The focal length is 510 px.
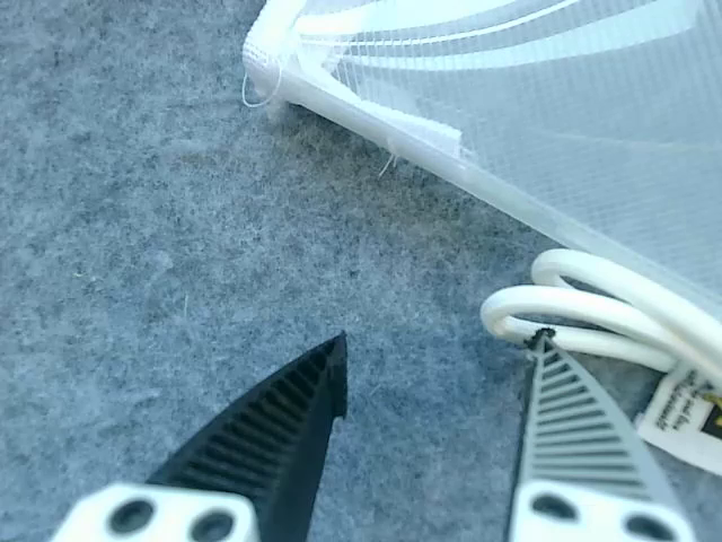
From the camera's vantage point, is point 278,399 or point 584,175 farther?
point 584,175

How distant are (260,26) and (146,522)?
0.420 feet

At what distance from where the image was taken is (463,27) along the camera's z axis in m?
0.139

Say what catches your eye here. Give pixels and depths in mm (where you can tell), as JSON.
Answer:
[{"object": "looped white cable", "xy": [588, 323]}, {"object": "paper label", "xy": [684, 412], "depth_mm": 122}]

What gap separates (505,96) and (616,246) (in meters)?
0.048

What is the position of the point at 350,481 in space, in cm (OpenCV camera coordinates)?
(-0.2, 5.6, 13.7)

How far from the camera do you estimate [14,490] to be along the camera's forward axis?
0.157m

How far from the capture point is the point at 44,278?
16.1 cm

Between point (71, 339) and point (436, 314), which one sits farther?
point (71, 339)

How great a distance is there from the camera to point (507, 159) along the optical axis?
0.441 feet

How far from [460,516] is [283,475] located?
62mm

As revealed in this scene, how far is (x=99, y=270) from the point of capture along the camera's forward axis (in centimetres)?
15.7

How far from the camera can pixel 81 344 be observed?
0.513ft

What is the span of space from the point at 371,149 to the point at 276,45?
40 mm

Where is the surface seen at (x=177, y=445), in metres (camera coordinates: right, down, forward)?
(-0.052, 0.050, 0.148)

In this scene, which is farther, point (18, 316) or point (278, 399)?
point (18, 316)

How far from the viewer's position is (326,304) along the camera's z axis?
0.142 meters

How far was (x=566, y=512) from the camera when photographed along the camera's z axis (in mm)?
74
